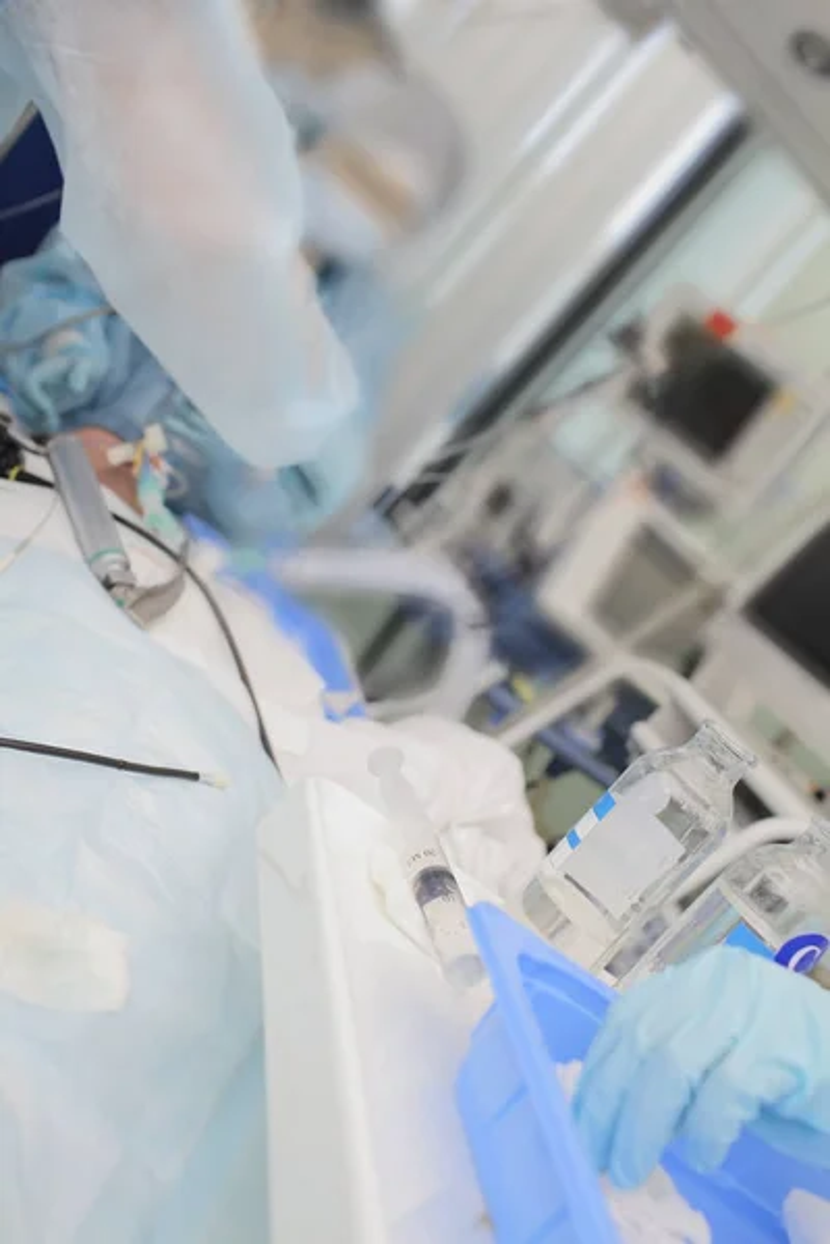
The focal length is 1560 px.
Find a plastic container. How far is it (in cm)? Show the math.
Position in the image: (635, 846)
Edge pixels: (550, 942), (733, 741)
Size in pixels = √((733 − 550)² + (942 − 741)²) = 272 px
True size ≈ 18.6 cm
Distance = focal length × true size / size in pixels = 1560 × 18.6 / 272 = 106.7 cm
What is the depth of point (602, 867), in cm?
106.3
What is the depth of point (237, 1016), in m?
0.995
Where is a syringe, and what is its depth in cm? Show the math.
Position in the image: (428, 873)
Edge pixels: (380, 749), (472, 985)
Size in pixels = √((472 − 380)² + (985 − 749)²) = 253 px
True size ≈ 16.1 cm
Distance = focal length × true size / size in pixels = 1560 × 16.1 / 253 = 99.3 cm
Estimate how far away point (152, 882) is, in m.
1.001
